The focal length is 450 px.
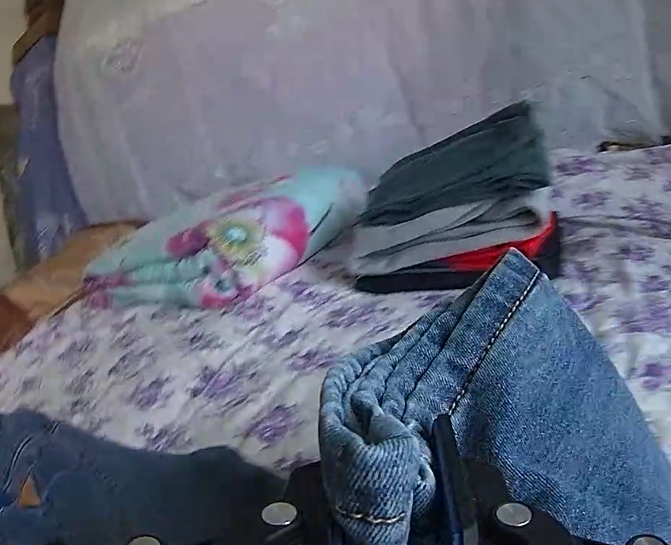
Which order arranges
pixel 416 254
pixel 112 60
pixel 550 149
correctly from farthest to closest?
1. pixel 112 60
2. pixel 550 149
3. pixel 416 254

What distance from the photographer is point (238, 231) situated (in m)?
0.609

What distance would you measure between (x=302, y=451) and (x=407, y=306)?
242 millimetres

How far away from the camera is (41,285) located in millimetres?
762

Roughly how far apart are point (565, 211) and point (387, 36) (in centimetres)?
47.2

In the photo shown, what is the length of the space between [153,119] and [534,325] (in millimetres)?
1102

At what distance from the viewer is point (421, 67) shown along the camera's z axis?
772 millimetres

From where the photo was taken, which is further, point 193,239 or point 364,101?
point 364,101

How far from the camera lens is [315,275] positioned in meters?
0.666

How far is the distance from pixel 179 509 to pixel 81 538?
0.070 m

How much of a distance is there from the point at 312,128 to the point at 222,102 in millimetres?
232

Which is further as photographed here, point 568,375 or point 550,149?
point 550,149

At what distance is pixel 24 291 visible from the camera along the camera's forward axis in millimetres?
725

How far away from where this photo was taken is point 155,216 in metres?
1.133

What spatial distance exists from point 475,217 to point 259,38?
0.665 m

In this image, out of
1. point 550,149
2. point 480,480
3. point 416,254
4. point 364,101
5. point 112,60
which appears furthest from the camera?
point 112,60

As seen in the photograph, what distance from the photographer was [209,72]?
3.032ft

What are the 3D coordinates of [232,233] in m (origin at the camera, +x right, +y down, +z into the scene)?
(-0.141, -0.054, 0.601)

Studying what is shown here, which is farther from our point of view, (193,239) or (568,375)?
(193,239)

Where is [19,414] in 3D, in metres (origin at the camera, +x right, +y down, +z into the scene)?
(-0.280, 0.111, 0.303)

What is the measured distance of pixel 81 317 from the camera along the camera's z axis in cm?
68.5

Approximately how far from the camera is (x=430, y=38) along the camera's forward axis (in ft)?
2.437

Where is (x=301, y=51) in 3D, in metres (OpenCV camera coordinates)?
(-0.082, -0.456, 0.848)
